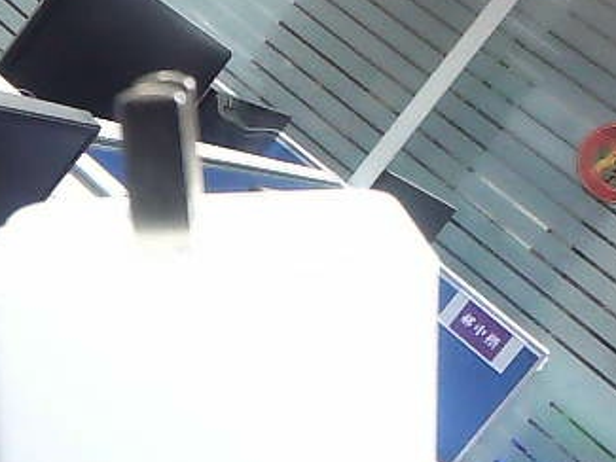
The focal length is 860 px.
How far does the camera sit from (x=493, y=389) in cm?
162.1

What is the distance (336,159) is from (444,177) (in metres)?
0.23

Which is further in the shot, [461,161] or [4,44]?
[4,44]

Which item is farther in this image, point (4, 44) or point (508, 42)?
point (4, 44)

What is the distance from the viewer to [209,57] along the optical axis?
51.42 inches

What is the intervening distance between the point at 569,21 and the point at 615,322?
591mm

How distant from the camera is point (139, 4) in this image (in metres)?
1.21

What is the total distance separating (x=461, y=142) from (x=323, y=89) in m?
0.32

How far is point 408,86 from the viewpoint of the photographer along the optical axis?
1.78 metres

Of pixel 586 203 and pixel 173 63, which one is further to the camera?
pixel 586 203

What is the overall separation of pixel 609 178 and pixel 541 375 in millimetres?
395

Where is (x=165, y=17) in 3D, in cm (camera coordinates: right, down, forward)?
(-20.9, -31.3, 124.0)

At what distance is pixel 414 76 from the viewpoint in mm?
1776

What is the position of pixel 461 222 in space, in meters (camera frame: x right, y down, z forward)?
(0.309, -0.018, 1.730)

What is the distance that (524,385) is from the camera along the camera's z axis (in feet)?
5.44

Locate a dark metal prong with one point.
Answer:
(160, 158)

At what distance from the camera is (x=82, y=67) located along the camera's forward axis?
3.970 ft

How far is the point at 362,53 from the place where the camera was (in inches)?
71.23
